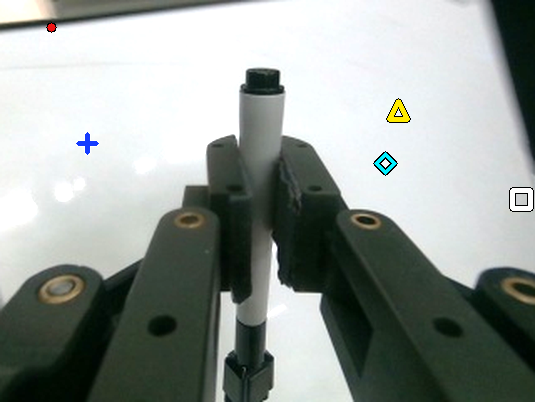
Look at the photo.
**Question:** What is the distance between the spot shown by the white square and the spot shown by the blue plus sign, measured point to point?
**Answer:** 332mm

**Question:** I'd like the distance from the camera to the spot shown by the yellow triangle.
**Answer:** 257mm

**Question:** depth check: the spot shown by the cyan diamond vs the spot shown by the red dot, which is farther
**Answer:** The spot shown by the cyan diamond

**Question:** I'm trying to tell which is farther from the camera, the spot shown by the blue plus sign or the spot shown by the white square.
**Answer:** The spot shown by the white square

